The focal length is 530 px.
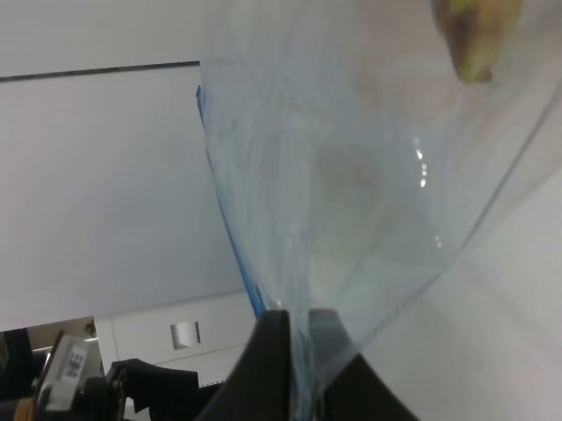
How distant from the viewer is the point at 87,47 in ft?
1.660

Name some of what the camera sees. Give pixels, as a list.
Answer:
- pear (475,39)
- blue strip (247,281)

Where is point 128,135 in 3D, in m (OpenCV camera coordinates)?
(-0.159, -0.078, 0.555)

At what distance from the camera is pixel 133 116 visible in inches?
21.54

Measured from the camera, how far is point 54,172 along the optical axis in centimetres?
55.8

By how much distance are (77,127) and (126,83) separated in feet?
0.223

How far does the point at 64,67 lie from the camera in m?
0.512

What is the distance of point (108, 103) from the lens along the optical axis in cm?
53.8

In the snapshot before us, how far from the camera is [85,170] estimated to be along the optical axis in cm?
56.2

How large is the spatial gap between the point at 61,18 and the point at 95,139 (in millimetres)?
119

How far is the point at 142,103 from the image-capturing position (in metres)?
0.543

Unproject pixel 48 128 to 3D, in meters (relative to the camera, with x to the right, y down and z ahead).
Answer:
(-0.234, -0.083, 0.539)

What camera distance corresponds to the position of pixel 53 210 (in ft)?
1.882

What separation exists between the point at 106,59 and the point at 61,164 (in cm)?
12.2
